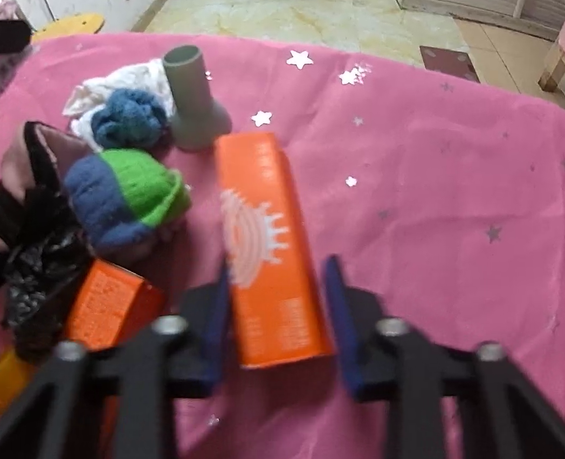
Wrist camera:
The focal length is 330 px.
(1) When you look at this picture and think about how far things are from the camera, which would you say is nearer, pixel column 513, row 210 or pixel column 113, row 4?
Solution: pixel column 513, row 210
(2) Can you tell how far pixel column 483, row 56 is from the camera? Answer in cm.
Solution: 124.4 centimeters
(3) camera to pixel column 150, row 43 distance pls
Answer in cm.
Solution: 20.7 centimeters
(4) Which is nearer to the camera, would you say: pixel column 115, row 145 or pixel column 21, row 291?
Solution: pixel column 21, row 291
